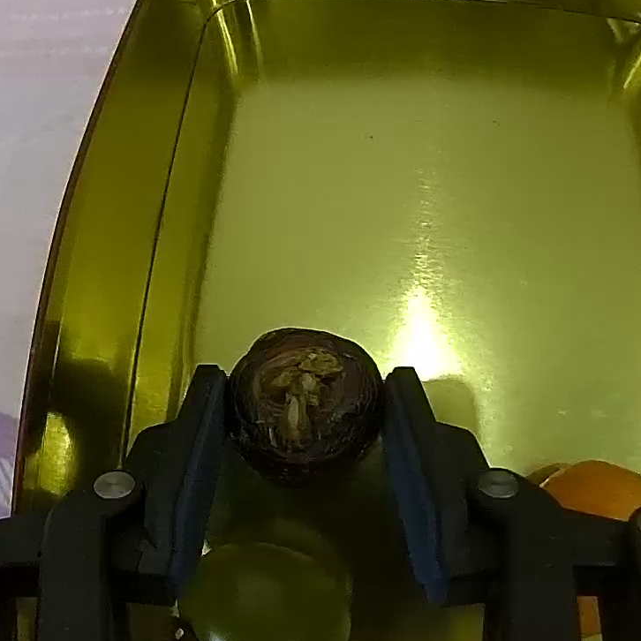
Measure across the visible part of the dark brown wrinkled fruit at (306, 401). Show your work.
Real size ≈ 3.2 cm
Opposite edges: (306, 329), (306, 478)
Size in pixels = 478 − 329 = 149 px
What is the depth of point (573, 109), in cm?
15.3
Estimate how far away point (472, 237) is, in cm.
14.1
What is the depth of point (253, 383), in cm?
11.0
